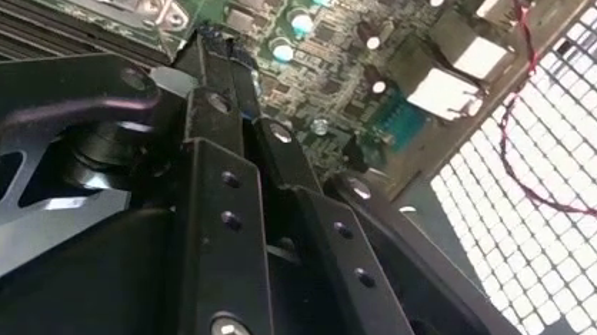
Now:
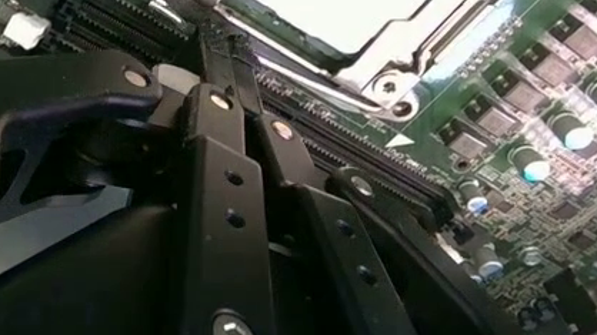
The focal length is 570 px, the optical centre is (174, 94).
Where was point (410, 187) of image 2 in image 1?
hidden
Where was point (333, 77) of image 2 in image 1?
[114, 2]
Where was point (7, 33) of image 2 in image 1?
out of view
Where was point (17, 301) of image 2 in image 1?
on the gripper
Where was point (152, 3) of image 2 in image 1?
out of view
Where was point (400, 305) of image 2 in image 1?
on the gripper
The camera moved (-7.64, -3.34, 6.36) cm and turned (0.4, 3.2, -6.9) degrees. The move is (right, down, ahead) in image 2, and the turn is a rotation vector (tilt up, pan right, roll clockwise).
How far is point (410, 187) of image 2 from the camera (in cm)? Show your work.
In image 1: hidden, so can't triangulate
Estimated depth ~ 18.0 cm
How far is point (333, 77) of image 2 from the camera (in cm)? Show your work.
In image 1: (114, 2)
Lens distortion: small
Corrected for the turn = (114, 2) rotated by (-0.4, -3.2, 6.9) degrees = (93, -3)
Shift in x = 93 - 333 = -240 px
Pixels from centre = 93 - 174 = -81 px
Depth = (focal length * move right - pixels from centre * move ahead) / shift = (570 * (-7.64) - (-81) * 6.36) / (-240) = (-4354.8 - (-515.16)) / (-240) = -3839.64 / (-240) = 16.0 cm
